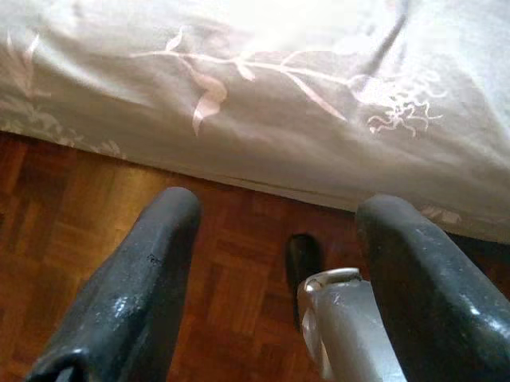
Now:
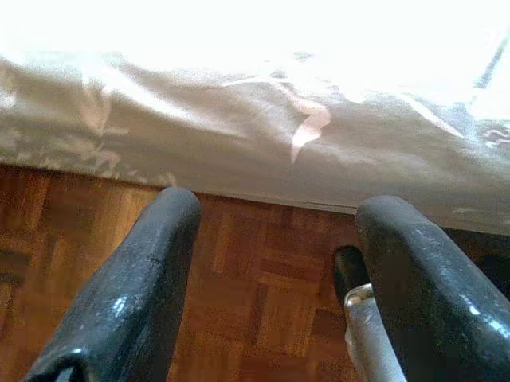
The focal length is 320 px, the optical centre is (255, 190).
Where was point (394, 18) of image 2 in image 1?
[291, 1]
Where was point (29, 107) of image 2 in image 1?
out of view
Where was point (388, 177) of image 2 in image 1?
[286, 157]
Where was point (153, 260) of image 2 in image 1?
on the gripper
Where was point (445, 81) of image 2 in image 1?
[331, 65]
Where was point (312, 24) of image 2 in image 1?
[215, 2]
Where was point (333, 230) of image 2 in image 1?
[290, 217]
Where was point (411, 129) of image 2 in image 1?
[299, 109]
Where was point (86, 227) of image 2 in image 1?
[56, 193]
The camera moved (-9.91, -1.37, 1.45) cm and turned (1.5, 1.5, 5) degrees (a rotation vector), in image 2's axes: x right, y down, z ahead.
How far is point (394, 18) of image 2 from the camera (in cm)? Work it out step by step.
Match in image 1: (291, 1)
Lens distortion: small
With the camera's turn undone = (291, 1) rotated by (-1.5, -1.5, -5) degrees = (266, 10)
Shift in x = 266 - 394 = -128 px
Pixels from centre = 266 - 255 = 11 px
Depth = (focal length · move right - pixels from centre · move ahead) / shift = (320 · (-9.91) - 11 · 1.45) / (-128) = (-3171.2 - 15.95) / (-128) = -3187.15 / (-128) = 24.9 cm
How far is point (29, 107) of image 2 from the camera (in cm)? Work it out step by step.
Match in image 1: out of view, so can't triangulate
Depth by eye ≈ 30.2 cm
